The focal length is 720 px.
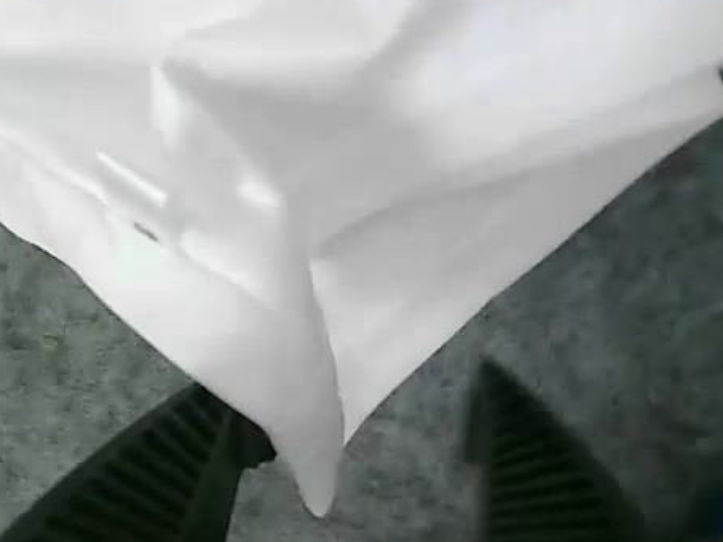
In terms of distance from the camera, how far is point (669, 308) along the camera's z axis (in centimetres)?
17.5

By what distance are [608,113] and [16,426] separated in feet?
0.535

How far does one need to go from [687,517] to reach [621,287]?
78mm

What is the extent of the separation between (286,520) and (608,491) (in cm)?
12.8

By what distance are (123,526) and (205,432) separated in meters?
0.021

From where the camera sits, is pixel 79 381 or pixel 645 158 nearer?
pixel 645 158

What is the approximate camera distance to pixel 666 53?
140 mm

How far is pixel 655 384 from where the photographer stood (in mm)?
185

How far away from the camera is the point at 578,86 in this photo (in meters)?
0.140

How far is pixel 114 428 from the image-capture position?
0.188 metres

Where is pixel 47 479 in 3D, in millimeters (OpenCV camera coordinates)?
(-87, 57, 196)

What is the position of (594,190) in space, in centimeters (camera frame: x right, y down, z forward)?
(4.9, -1.7, 15.6)

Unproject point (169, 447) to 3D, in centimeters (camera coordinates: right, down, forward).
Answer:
(-2.7, 2.5, 10.1)

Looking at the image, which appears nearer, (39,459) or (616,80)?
(616,80)

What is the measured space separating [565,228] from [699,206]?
3.0 centimetres

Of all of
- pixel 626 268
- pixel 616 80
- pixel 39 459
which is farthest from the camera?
pixel 39 459

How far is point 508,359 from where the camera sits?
181mm

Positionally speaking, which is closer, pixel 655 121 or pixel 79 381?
pixel 655 121

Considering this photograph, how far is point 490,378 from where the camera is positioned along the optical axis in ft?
0.406

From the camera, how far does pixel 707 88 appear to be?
0.145m

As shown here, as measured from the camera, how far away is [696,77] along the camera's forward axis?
143 millimetres

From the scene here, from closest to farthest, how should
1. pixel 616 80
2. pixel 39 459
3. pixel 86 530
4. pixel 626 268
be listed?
1. pixel 86 530
2. pixel 616 80
3. pixel 626 268
4. pixel 39 459

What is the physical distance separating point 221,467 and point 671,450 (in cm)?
13.8
